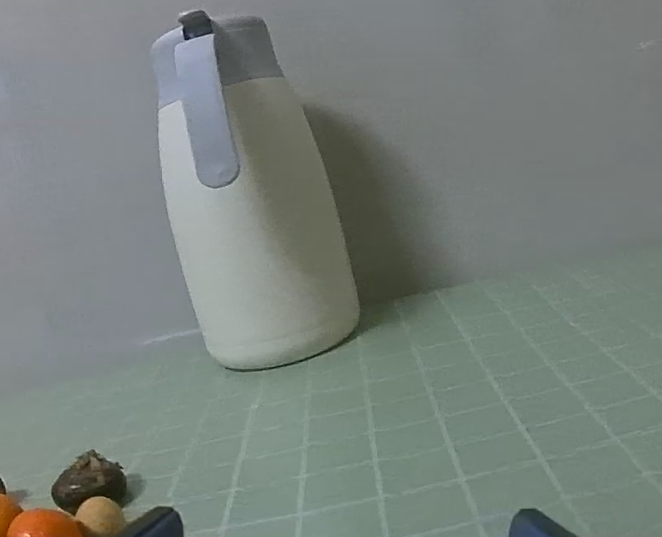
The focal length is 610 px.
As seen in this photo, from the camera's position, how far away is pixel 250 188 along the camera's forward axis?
421 millimetres

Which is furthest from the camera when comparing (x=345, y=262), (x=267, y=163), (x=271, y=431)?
(x=345, y=262)

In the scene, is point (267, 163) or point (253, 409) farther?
point (267, 163)

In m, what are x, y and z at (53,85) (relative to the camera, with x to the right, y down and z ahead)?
(-0.270, -0.188, 0.549)

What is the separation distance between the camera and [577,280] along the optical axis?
1.617 ft

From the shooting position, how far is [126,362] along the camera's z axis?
591 mm

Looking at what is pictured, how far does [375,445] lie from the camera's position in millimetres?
305

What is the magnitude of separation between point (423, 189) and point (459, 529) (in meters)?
0.378

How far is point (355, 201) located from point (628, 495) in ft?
1.282

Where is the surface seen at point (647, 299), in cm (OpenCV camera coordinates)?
(23.5, 1.6, 41.8)

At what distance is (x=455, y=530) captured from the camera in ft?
0.714

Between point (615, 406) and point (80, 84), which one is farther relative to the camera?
point (80, 84)

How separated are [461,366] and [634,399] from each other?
121 mm

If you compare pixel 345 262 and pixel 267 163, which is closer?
pixel 267 163

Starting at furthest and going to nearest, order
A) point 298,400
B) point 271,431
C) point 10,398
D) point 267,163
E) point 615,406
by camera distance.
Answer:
point 10,398
point 267,163
point 298,400
point 271,431
point 615,406

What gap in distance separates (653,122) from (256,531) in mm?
515

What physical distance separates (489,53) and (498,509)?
0.429 metres

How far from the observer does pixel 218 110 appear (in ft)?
1.233

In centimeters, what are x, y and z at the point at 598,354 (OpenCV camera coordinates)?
(16.2, 4.8, 34.7)

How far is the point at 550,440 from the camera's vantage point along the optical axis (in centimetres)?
26.7

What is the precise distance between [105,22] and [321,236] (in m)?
0.313

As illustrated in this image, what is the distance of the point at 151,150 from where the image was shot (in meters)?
0.557

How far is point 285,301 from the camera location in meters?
0.441
